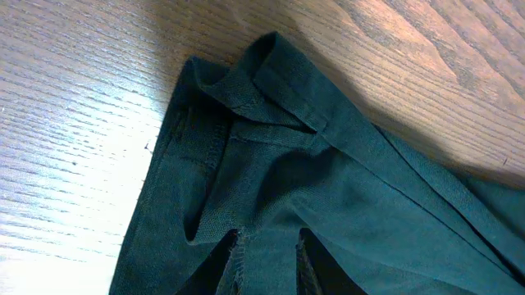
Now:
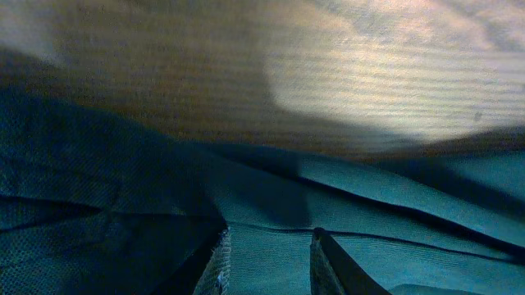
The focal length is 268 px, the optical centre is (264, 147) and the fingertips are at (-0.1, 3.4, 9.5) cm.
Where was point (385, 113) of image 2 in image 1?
[453, 138]
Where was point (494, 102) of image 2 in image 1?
[517, 155]
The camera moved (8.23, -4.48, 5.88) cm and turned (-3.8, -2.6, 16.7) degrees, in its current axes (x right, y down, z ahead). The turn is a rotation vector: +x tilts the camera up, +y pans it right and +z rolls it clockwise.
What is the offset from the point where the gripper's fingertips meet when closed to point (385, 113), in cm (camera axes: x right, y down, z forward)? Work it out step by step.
In image 1: (453, 138)
Lens distortion: small
Corrected for the turn = (453, 138) rotated by (3.8, 2.6, -16.7) degrees = (460, 61)
Shift in x = 460 - 385 = 75 px
Pixels from centre = 460 - 264 = 196 px
Depth = (focal length * move right - pixels from centre * move ahead) / shift = (268 * 8.23 - 196 * 5.88) / 75 = (2205.64 - 1152.48) / 75 = 1053.16 / 75 = 14.0 cm
Right of the camera = (x - centre x) * depth / focal length = (385 - 264) * 14.0 / 268 = 6.3 cm
Down from the camera = (y - centre y) * depth / focal length = (113 - 147) * 14.0 / 268 = -1.8 cm
Offset = (right, down, depth) - fingertips = (6.3, -1.8, 14.0) - (-0.1, 3.4, 9.5) = (6.4, -5.2, 4.5) cm
Between the fingers? no
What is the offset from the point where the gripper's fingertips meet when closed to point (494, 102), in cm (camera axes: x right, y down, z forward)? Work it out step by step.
In image 1: (517, 155)
Lens distortion: small
Corrected for the turn = (517, 155) rotated by (3.8, 2.6, -16.7) degrees = (532, 58)
Shift in y = 58 - 102 = -44 px
Pixels from centre = 58 - 147 = -89 px
Depth = (focal length * move down - pixels from centre * move ahead) / shift = (268 * (-4.48) - (-89) * 5.88) / (-44) = (-1200.64 - (-523.32)) / (-44) = -677.32 / (-44) = 15.4 cm
Right of the camera ~ 13.4 cm
Down from the camera ~ -2.7 cm
Offset = (right, down, depth) - fingertips = (13.4, -2.7, 15.4) - (-0.1, 3.4, 9.5) = (13.5, -6.1, 5.9) cm
Between the fingers? no
